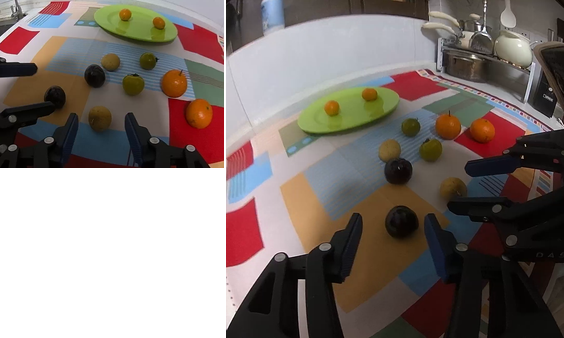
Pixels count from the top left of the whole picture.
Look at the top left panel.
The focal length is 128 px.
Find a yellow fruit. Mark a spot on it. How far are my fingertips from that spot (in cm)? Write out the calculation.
Where the fingertips would meet: pixel (102, 116), depth ≈ 12.9 cm
Yellow fruit: pixel (99, 118), depth ≈ 12.5 cm
Forward = object depth − fingertip depth = 12.5 − 12.9 = -0.4 cm
Right of the fingertips ≈ -0.3 cm
Down from the fingertips ≈ 0.1 cm
Straight-line distance = √(forward² + right² + down²) = √((-0.4)² + (-0.3)² + 0.1²) = 0.5 cm
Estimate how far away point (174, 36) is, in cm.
24.8
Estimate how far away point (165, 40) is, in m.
0.23
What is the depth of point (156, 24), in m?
0.28
